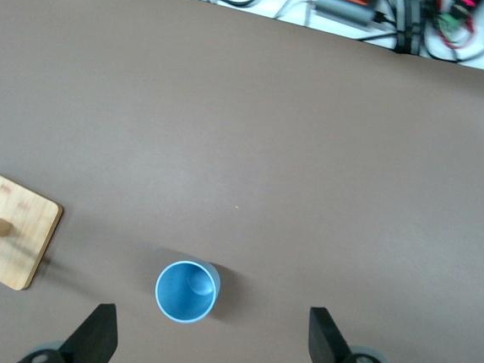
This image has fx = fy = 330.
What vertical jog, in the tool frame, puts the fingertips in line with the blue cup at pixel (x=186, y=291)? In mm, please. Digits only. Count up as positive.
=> -106
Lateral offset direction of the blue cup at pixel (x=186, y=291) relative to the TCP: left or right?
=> left
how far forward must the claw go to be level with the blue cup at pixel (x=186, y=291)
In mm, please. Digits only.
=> 330
